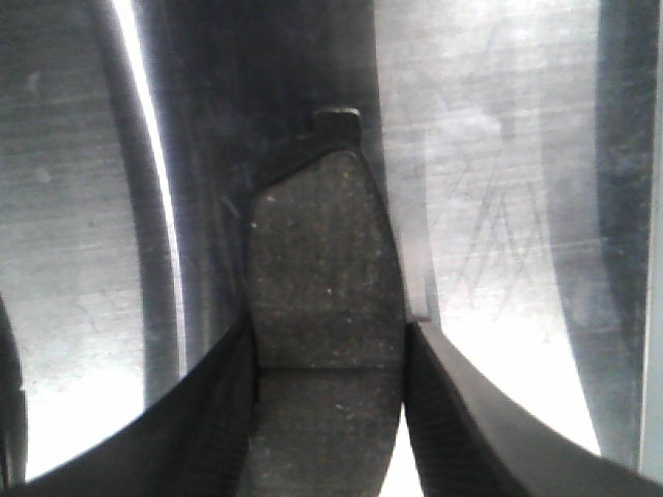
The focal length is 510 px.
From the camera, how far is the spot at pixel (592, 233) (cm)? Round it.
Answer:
12
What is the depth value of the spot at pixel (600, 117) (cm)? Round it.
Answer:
11
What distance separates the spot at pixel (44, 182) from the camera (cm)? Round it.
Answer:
12
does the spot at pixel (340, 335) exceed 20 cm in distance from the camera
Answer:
No.
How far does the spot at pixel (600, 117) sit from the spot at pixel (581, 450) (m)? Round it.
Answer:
0.07
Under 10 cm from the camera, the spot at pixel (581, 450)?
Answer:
Yes.
